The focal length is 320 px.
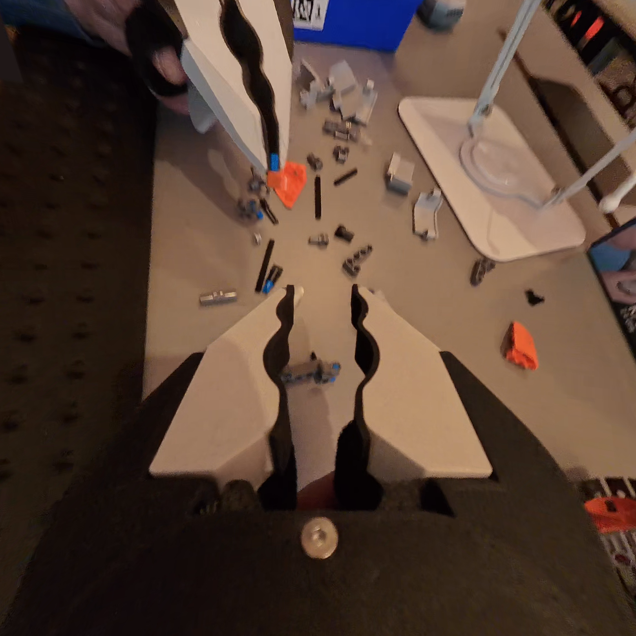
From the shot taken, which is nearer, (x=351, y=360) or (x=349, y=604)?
(x=349, y=604)

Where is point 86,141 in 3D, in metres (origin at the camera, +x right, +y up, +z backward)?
(-0.159, 0.121, -0.221)

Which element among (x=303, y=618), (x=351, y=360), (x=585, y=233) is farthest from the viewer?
(x=585, y=233)

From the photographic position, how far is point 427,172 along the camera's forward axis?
13.15 inches

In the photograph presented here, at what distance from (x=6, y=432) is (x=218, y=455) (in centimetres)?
15.1

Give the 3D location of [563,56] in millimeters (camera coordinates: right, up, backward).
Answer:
(436, 462, -553)

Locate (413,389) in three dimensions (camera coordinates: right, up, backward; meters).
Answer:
(0.025, -0.018, -0.080)

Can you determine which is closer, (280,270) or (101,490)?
(101,490)

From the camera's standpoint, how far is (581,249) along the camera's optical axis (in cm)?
34.7

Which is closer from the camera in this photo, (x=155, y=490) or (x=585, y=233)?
(x=155, y=490)

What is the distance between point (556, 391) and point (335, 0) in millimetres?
447

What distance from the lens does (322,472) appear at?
194mm

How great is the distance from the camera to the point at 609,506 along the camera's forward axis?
20.7 cm

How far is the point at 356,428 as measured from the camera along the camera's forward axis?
20.0 centimetres

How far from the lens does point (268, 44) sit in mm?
179

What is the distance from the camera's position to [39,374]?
0.161 metres

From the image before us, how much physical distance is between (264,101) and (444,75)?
0.372 meters

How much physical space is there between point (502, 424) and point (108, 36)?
0.333 metres

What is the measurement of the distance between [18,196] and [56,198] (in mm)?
19

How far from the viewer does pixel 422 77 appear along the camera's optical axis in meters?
0.406

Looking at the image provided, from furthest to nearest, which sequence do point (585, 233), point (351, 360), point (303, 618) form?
point (585, 233) → point (351, 360) → point (303, 618)

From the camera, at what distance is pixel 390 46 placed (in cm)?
40.2
